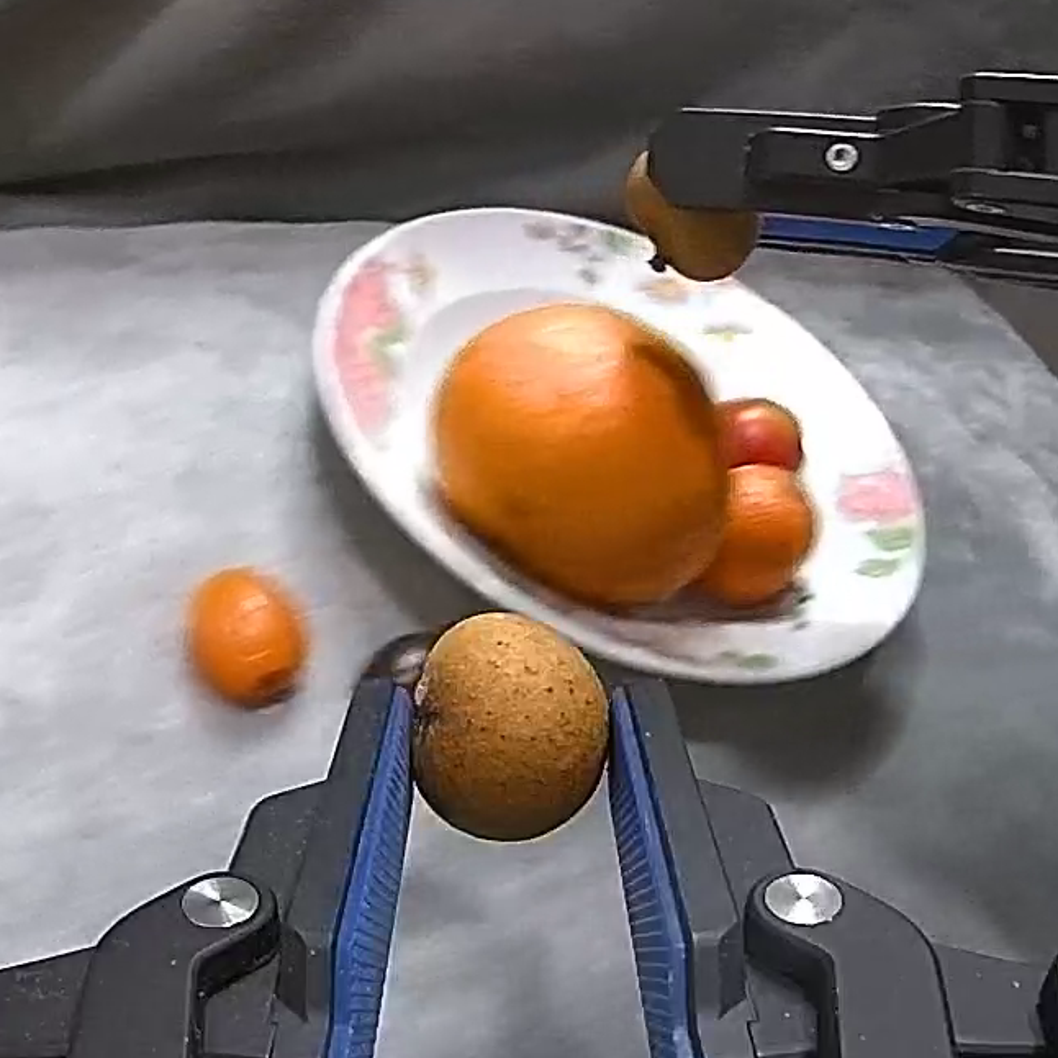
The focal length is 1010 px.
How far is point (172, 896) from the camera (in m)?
0.079
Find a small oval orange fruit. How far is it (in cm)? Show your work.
Pixel: (248, 639)
Edges: (239, 567), (252, 710)
Span in pixels = sqrt((252 - 239)**2 + (710 - 567)**2) = 144 px
Real span ~ 3.0 cm
Depth = focal length * real span / span in pixels = 1010 * 3.0 / 144 = 21.0 cm
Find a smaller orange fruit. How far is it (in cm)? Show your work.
Pixel: (765, 534)
Edges: (734, 610), (787, 468)
Span in pixels = sqrt((787 - 734)**2 + (610 - 468)**2) = 152 px
Real span ~ 3.8 cm
Depth = focal length * real span / span in pixels = 1010 * 3.8 / 152 = 25.2 cm
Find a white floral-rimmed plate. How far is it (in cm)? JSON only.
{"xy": [859, 510], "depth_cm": 28.8}
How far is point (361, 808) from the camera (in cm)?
9.4
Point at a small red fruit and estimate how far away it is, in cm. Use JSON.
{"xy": [765, 436], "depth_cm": 28.6}
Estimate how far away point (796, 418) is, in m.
0.297
